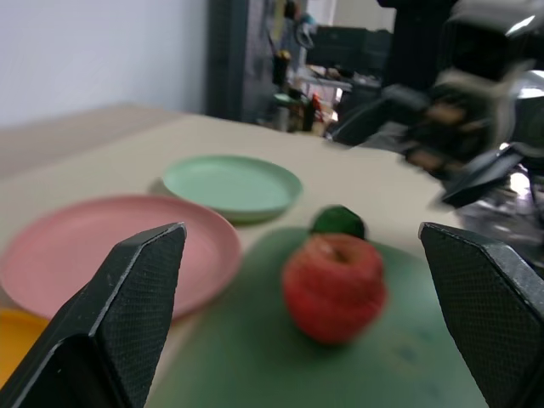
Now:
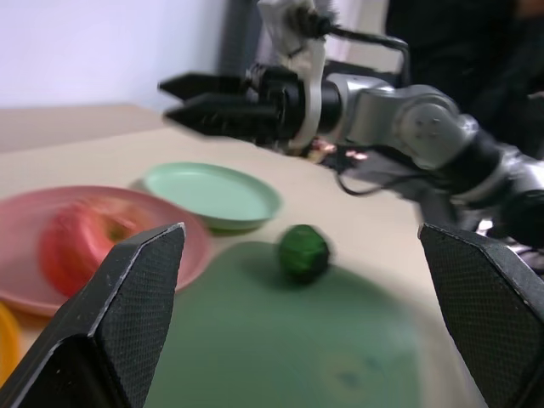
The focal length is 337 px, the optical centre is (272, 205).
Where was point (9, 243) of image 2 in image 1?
[49, 266]
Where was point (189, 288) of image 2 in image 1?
[231, 286]
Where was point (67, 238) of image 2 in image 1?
hidden
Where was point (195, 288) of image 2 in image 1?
[236, 285]
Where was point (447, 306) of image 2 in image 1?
on the gripper
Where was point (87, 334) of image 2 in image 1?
on the gripper
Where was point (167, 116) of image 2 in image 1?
moved
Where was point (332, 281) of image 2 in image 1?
hidden
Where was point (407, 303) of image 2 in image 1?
hidden
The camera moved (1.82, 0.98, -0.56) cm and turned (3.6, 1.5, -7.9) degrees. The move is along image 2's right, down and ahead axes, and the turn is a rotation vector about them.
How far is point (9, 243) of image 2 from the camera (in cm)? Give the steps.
Same point in image 1: (49, 266)
Lens distortion: small
Without the rotation = (49, 266) rotated by (-3.6, -1.5, 7.9) degrees = (26, 256)
Parallax in x = 26 - 9 = 17 px
Pixels from centre = 26 - 272 = -246 px
Depth = (focal length * move right - pixels from centre * move ahead) / parallax = (337 * 1.82 - (-246) * (-0.56)) / 17 = (613.34 - 137.76) / 17 = 475.58 / 17 = 28.0 cm
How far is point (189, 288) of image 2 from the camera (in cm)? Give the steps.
Same point in image 1: (231, 286)
Lens distortion: small
Without the rotation = (231, 286) rotated by (-3.6, -1.5, 7.9) degrees = (209, 302)
Parallax in x = 209 - 189 = 20 px
Pixels from centre = 209 - 272 = -63 px
Depth = (focal length * move right - pixels from centre * move ahead) / parallax = (337 * 1.82 - (-63) * (-0.56)) / 20 = (613.34 - 35.28) / 20 = 578.06 / 20 = 28.9 cm
